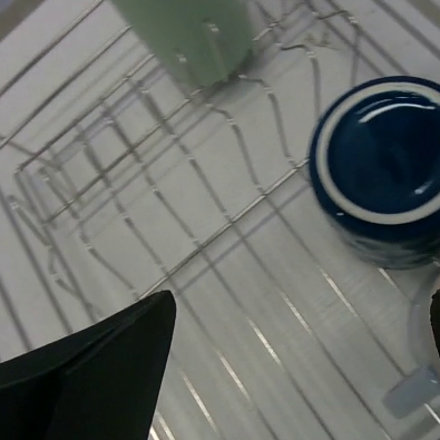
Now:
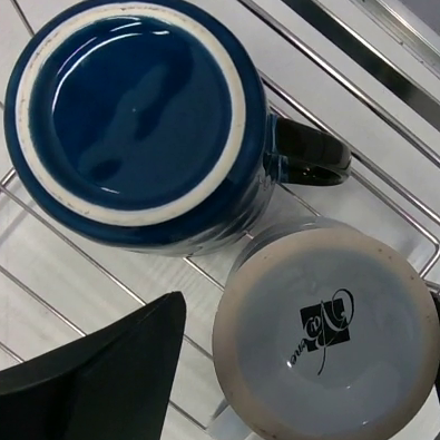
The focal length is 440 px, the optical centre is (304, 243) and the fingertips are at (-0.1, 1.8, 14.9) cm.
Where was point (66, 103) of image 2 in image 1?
[351, 139]
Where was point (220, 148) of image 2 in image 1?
out of view
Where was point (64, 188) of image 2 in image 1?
[338, 191]
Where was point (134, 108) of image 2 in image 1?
[391, 148]
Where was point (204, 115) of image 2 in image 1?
[438, 160]
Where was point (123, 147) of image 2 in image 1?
[378, 173]
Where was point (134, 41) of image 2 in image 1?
[406, 109]
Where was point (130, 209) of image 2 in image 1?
[374, 212]
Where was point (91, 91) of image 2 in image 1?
[369, 135]
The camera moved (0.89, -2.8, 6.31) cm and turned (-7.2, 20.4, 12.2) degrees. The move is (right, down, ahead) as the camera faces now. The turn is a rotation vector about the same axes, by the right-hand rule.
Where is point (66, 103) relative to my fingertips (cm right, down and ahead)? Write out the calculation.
Match in image 1: (351, 139)
Lens distortion: small
Without the rotation = (351, 139) rotated by (7.2, -20.4, -12.2) degrees = (160, 83)
Parallax in x = 160 - 66 = 94 px
Pixels from centre = 160 - 304 = -144 px
Depth = (focal length · move right - pixels from centre · move ahead) / parallax = (440 · 0.89 - (-144) · 6.31) / 94 = (391.6 - (-908.64)) / 94 = 1300.24 / 94 = 13.8 cm
Right of the camera ≈ -7.6 cm
Down from the camera ≈ -4.5 cm
From the fingertips = (right, down, depth) - fingertips = (-7.6, -4.5, 13.8) - (-0.1, 1.8, 14.9) = (-7.5, -6.3, -1.1) cm
If I closed now, would that point be between the fingertips? no
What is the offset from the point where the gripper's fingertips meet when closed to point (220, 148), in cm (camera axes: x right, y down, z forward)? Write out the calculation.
Match in image 1: out of view, so can't triangulate
Depth ≈ 13.7 cm
Right of the camera = (x - centre x) · depth / focal length = (220 - 304) · 13.7 / 440 = -2.6 cm
Down from the camera = (y - centre y) · depth / focal length = (148 - 243) · 13.7 / 440 = -3.0 cm
From the fingertips = (right, down, depth) - fingertips = (-2.6, -3.0, 13.7) - (-0.1, 1.8, 14.9) = (-2.5, -4.8, -1.2) cm
If I closed now, would that point be between the fingertips? no
